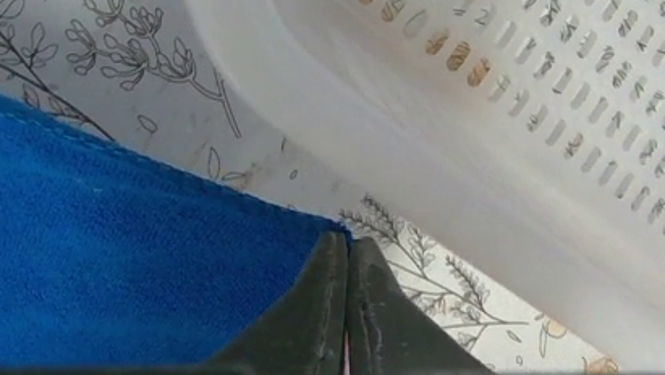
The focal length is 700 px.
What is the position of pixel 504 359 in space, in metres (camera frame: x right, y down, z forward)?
(0.067, 0.067, 0.272)

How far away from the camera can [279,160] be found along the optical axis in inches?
9.18

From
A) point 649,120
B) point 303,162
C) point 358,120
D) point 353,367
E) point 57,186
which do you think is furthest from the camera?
point 649,120

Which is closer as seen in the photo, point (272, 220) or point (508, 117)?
point (272, 220)

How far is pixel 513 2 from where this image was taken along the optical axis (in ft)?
0.781

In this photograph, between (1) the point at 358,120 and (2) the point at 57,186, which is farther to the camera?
(2) the point at 57,186

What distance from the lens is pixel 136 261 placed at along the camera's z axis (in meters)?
0.195

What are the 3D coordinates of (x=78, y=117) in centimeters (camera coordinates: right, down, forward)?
(-7.7, -2.1, 21.4)

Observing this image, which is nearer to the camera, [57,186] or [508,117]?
[57,186]

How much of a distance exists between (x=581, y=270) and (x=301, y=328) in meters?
0.085

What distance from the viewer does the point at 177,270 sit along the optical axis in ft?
0.647

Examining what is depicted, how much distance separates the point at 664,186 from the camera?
27.0 cm

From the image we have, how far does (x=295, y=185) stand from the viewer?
9.29 inches

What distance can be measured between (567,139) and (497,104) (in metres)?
0.032

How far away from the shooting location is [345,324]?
99mm

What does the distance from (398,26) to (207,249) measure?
0.097 metres

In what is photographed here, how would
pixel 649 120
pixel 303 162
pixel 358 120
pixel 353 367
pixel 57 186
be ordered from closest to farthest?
pixel 353 367, pixel 358 120, pixel 57 186, pixel 303 162, pixel 649 120

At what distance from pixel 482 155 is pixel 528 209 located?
0.095 ft

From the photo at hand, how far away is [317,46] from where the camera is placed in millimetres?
226

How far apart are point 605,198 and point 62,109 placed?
0.195m

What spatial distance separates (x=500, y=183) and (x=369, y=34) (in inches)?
2.92

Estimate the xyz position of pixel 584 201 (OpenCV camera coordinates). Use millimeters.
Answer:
(96, 5, 264)

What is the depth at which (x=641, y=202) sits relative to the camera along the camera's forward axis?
0.272m
